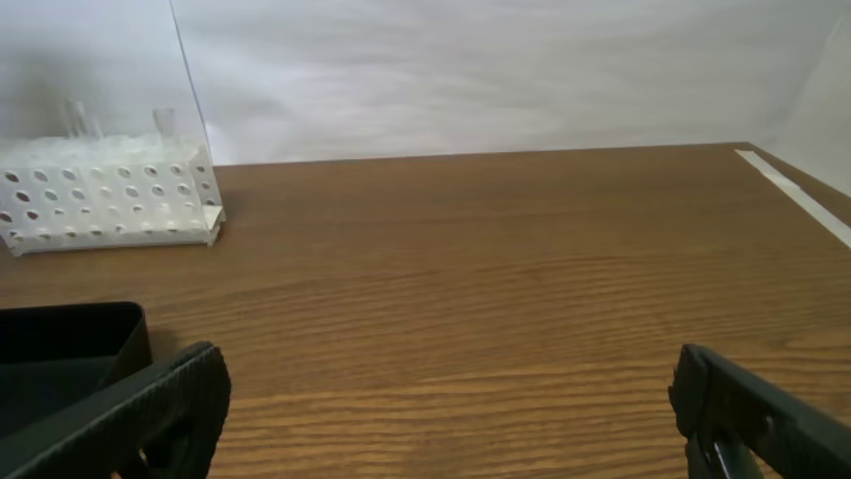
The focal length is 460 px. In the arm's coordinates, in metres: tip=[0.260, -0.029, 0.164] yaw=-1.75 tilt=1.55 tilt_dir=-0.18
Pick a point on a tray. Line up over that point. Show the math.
Tray: at (64, 345)
Going straight down, the gripper lands: below the image
Offset right in the image ~ -0.267 m
Offset up in the image ~ 0.159 m
Image right, in the arm's axes = (cos(yaw), sin(yaw)) = (cos(-1.75), sin(-1.75)) = (-0.178, -0.984)
Image up, in the arm's axes = (-sin(yaw), cos(yaw)) = (0.984, -0.178)
Move = offset right * image right + offset up * image up = -0.267 * (-0.178, -0.984) + 0.159 * (0.984, -0.178) = (0.204, 0.234) m
Target = tip + move = (0.260, -0.029) + (0.204, 0.234) = (0.464, 0.205) m
Distance to move = sqrt(0.204**2 + 0.234**2) = 0.310 m
Lined up before the move (within 0.02 m)? 0.310 >= 0.02, so no
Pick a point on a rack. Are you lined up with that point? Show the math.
Rack: at (104, 196)
Going straight down, the gripper lands: below the image
Offset right in the image ~ -0.308 m
Offset up in the image ~ 0.291 m
Image right, in the arm's axes = (cos(yaw), sin(yaw)) = (cos(-1.75), sin(-1.75)) = (-0.178, -0.984)
Image up, in the arm's axes = (-sin(yaw), cos(yaw)) = (0.984, -0.178)
Move = offset right * image right + offset up * image up = -0.308 * (-0.178, -0.984) + 0.291 * (0.984, -0.178) = (0.341, 0.251) m
Target = tip + move = (0.260, -0.029) + (0.341, 0.251) = (0.601, 0.222) m
Distance to move = sqrt(0.341**2 + 0.251**2) = 0.423 m
Lined up (within 0.02 m)? 0.423 >= 0.02, so no
